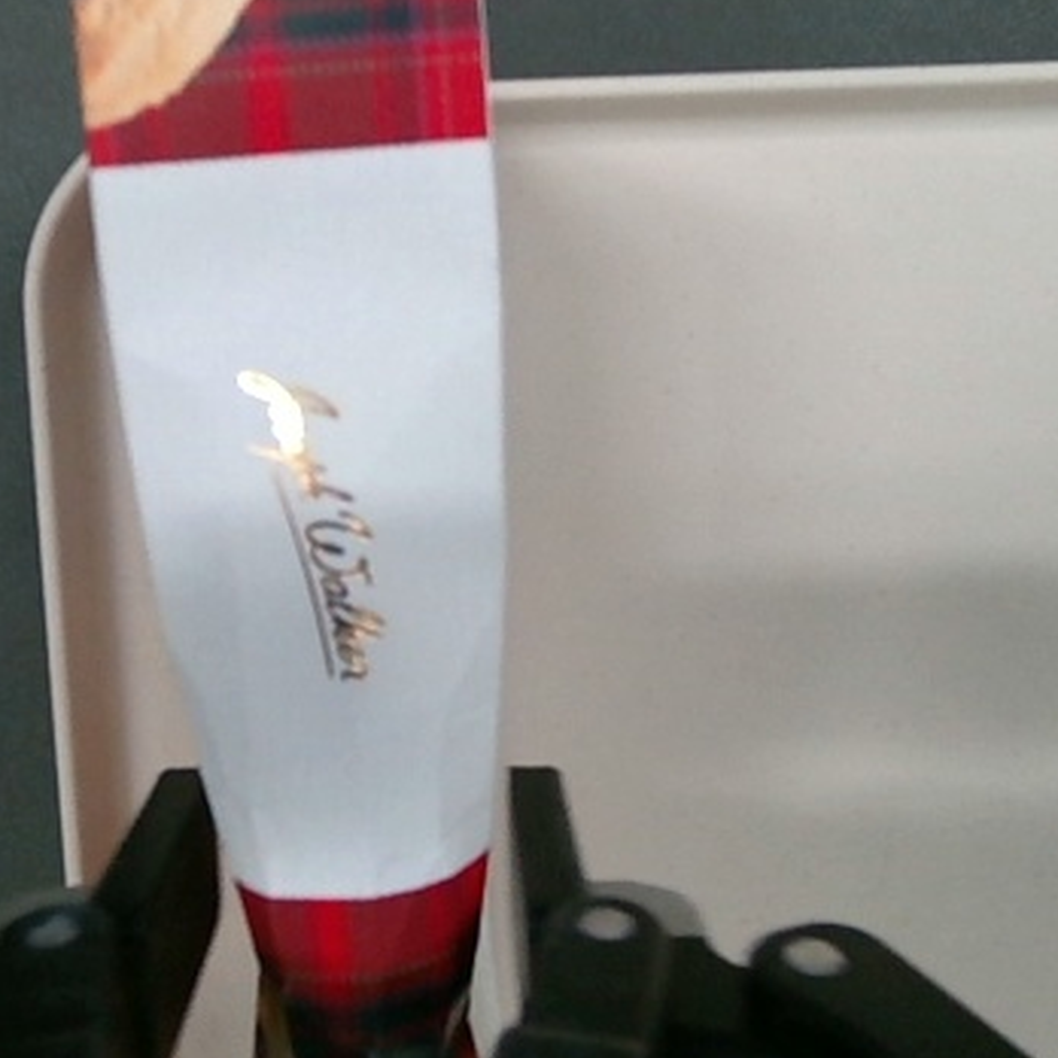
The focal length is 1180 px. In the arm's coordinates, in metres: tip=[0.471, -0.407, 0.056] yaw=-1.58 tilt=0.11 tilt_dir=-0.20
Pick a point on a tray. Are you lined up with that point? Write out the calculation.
Tray: at (956, 430)
Spot straight below the gripper: (346, 809)
Gap right in the picture: about 0.105 m
Gap up in the picture: about 0.048 m
Picture right, in the arm's axes = (cos(yaw), sin(yaw)) = (cos(-1.58), sin(-1.58)) = (-0.009, -1.000)
Picture up, in the arm's axes = (-sin(yaw), cos(yaw)) = (1.000, -0.009)
Move = gap right * picture right + gap up * picture up = 0.105 * (-0.009, -1.000) + 0.048 * (1.000, -0.009) = (0.047, -0.105) m
Target = tip + move = (0.471, -0.407) + (0.047, -0.105) = (0.518, -0.512) m
Length of the move = sqrt(0.047^2 + (-0.105)^2) = 0.115 m
Lined up (within 0.02 m)? 0.115 >= 0.02, so no
